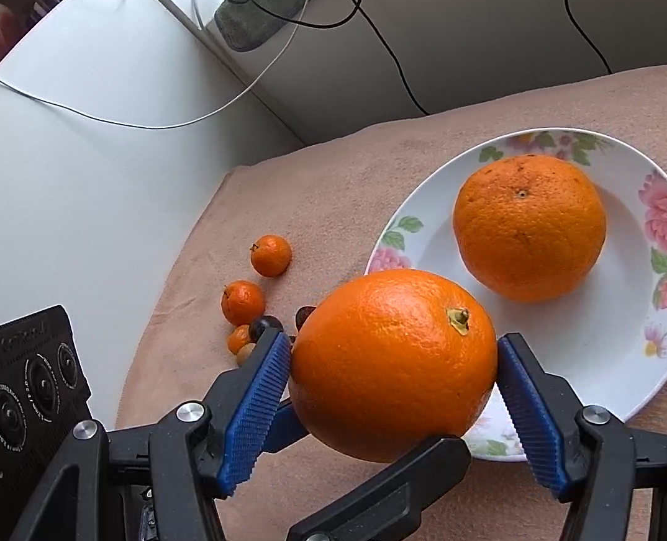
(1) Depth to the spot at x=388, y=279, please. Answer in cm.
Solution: Its depth is about 11.1 centimetres.
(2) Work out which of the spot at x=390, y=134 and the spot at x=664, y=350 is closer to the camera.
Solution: That would be the spot at x=664, y=350.
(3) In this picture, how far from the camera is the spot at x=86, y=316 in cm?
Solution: The spot at x=86, y=316 sits about 41.0 centimetres away.
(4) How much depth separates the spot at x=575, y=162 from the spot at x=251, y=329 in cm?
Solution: Something like 12.9 centimetres.
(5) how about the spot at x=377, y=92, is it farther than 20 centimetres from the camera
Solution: Yes.
